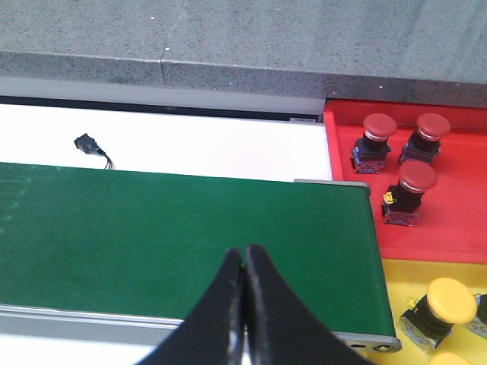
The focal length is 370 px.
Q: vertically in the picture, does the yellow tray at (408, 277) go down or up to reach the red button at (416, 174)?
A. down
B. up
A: B
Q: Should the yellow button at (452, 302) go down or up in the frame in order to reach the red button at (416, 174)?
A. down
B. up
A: B
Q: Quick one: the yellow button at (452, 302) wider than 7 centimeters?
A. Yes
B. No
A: B
